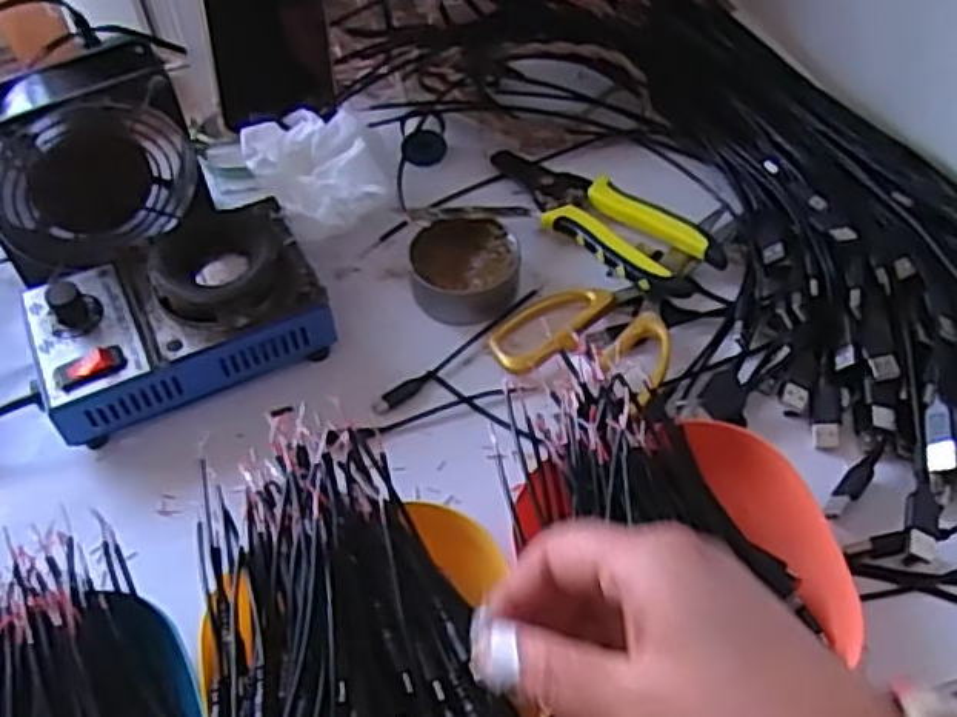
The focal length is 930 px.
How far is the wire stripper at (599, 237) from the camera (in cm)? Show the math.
Opposite edges: (495, 152), (720, 270)
True size ≈ 15.5 cm
Apparent size = √((720 - 495)² + (270 - 152)²) = 254 px
Distance = focal length × true size / apparent size = 930 × 15.5 / 254 = 56.8 cm
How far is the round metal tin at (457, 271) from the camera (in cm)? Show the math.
Opposite edges: (409, 271), (520, 271)
True size ≈ 6.4 cm
Apparent size = 520 - 409 = 111 px
Distance = focal length × true size / apparent size = 930 × 6.4 / 111 = 53.6 cm
